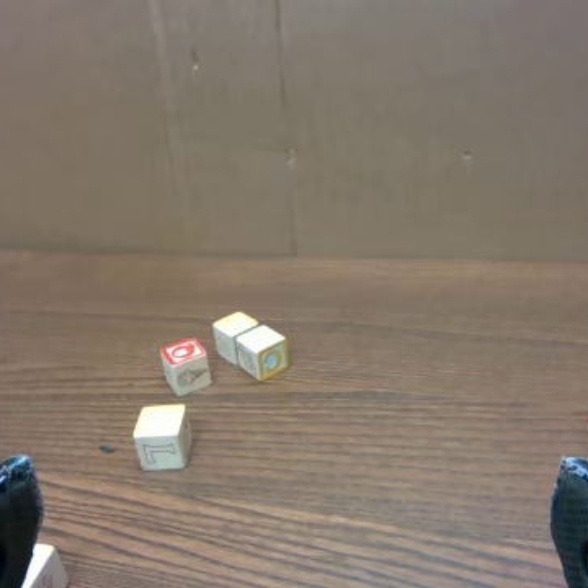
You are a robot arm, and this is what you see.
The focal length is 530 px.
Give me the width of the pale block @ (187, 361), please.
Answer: 3.5 centimeters.
